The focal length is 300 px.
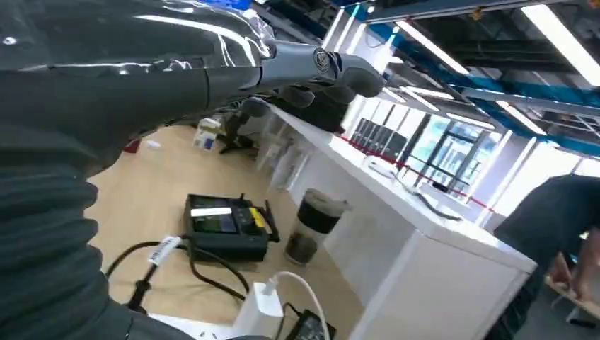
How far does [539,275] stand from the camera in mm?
1508

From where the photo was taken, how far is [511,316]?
1.57 m
